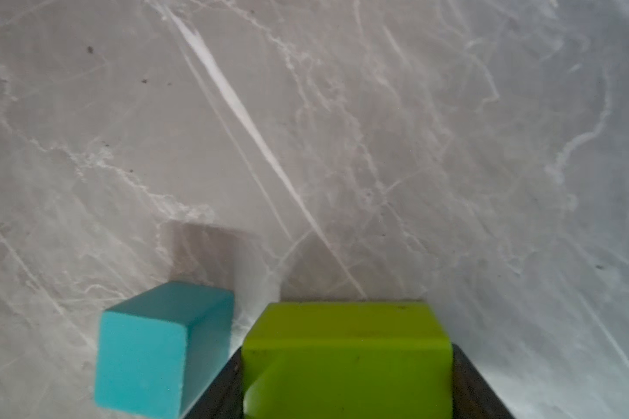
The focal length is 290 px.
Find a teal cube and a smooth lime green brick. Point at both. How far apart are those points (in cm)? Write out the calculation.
Teal cube: at (165, 333), depth ≈ 9.0 cm
Smooth lime green brick: at (348, 367), depth ≈ 8.2 cm
Offset across the image ≈ 5.7 cm
Depth offset = 9.0 - 8.2 = 0.8 cm
Distance = √(offset across the image² + depth offset²) = √(5.7² + 0.8²) = 5.8 cm
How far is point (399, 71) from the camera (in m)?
0.112
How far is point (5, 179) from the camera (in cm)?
13.0
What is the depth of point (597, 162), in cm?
10.6
